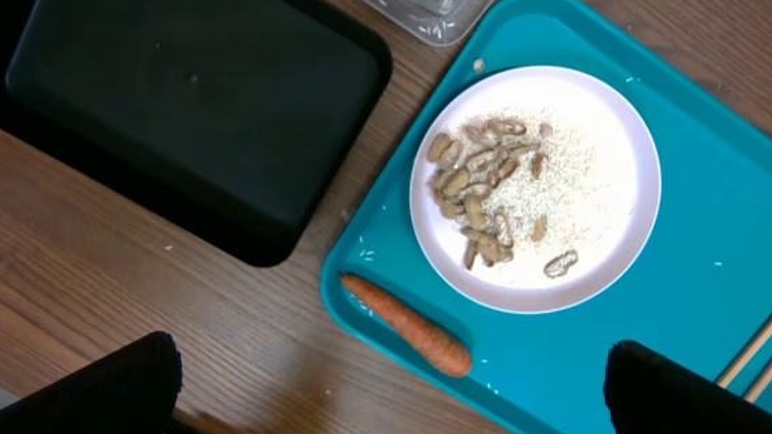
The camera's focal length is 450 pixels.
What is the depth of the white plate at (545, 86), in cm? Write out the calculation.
Physical span ≈ 18.9 cm
Edges: (445, 279), (625, 99)
Span in pixels = √((625 − 445)² + (279 − 99)²) = 255 px
Depth = focal length × physical span ÷ span in pixels = 450 × 18.9 ÷ 255 = 33.4 cm
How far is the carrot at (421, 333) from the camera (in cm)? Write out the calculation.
Physical span ≈ 12.6 cm
Edges: (344, 274), (469, 371)
Span in pixels = √((469 − 344)² + (371 − 274)²) = 158 px
Depth = focal length × physical span ÷ span in pixels = 450 × 12.6 ÷ 158 = 35.9 cm
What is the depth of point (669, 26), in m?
0.33
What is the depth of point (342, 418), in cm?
39.0
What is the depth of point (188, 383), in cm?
38.5
